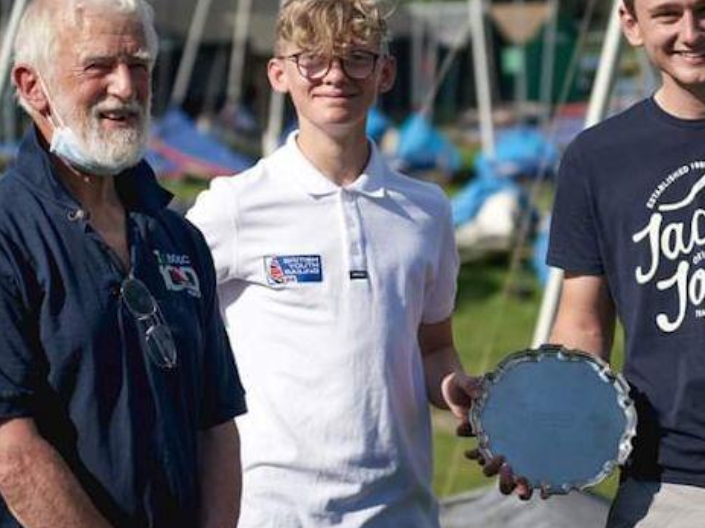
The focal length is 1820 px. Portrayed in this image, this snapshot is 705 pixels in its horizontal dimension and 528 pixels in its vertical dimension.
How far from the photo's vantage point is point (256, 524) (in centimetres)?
392

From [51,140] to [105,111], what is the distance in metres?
0.12

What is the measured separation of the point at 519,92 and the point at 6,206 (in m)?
40.4

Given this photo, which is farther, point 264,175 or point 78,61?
point 264,175

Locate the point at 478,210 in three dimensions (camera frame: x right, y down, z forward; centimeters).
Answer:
(151, -64, 2174)

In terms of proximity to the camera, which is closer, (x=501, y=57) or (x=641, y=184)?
(x=641, y=184)

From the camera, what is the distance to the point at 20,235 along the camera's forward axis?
309 cm

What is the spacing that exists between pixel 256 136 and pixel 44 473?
37955mm

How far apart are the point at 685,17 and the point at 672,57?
87 millimetres

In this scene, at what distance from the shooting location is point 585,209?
385 cm

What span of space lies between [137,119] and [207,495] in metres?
0.70

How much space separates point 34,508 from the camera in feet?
9.84

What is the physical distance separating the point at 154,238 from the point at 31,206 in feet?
0.89

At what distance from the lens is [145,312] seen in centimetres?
315

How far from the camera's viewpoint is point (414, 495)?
3.98 m

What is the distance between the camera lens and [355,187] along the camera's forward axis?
405 cm

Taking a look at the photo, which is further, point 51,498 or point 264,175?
point 264,175

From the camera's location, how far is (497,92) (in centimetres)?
5681

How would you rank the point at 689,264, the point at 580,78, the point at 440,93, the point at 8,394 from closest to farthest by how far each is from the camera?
the point at 8,394
the point at 689,264
the point at 580,78
the point at 440,93

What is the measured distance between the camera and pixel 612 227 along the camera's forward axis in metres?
3.79

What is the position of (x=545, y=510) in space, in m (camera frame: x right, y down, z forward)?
(0.69, 0.88, 6.48)

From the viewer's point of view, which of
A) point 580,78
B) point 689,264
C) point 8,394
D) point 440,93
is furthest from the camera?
point 440,93

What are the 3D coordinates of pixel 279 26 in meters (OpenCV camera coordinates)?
(-0.16, -0.53, 4.06)
